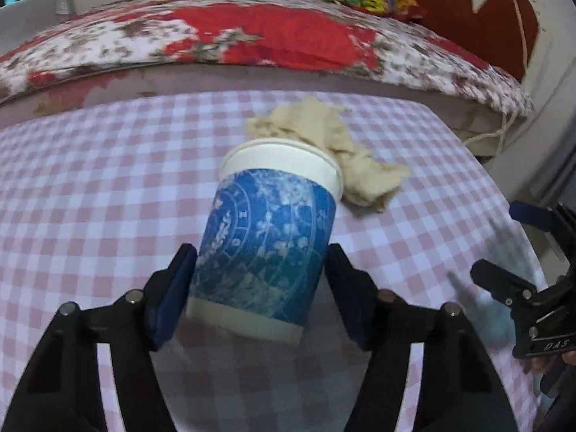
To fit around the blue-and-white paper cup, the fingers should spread 53 millimeters.
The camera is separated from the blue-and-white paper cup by 94 millimeters.
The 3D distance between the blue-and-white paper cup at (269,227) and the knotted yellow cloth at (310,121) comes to 109 millimeters.
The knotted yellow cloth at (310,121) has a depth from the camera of 175 millimeters.
